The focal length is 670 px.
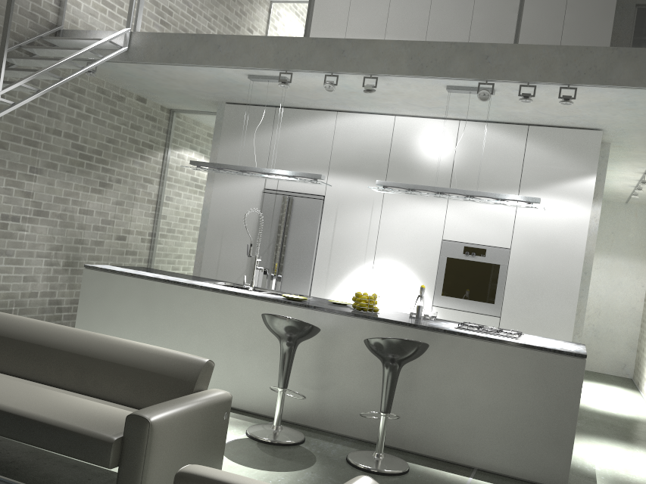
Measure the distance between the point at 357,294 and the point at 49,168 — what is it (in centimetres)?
377

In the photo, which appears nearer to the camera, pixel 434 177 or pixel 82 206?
pixel 434 177

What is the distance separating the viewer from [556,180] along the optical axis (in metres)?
6.63

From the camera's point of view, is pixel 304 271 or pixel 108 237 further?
pixel 108 237

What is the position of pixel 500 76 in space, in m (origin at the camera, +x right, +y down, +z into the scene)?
(1.43, -1.33, 5.41)

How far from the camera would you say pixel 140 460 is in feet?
10.5

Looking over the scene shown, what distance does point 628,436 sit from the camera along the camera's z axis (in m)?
6.78

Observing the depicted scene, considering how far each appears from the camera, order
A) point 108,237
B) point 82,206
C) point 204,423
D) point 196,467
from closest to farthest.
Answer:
point 196,467 < point 204,423 < point 82,206 < point 108,237

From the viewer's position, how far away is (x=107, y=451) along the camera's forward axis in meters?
3.19

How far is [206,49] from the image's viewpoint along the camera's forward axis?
6.39 m

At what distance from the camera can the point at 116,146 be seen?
8.12 meters

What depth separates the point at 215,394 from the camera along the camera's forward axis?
12.5 feet

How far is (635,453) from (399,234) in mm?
3074

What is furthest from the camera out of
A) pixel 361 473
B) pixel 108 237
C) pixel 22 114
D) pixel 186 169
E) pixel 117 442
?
pixel 186 169

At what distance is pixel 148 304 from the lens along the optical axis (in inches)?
235

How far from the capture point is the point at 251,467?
427 centimetres

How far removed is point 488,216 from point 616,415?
10.1 ft

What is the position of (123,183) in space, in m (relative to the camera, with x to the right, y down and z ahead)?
(-2.46, -0.72, 8.34)

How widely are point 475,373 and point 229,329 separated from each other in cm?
208

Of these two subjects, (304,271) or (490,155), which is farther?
(304,271)

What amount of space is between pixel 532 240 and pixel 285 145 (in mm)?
2918

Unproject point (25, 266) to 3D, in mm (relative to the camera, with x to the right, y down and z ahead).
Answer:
(-3101, 257, 7046)

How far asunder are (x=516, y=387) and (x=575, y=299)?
2.03m
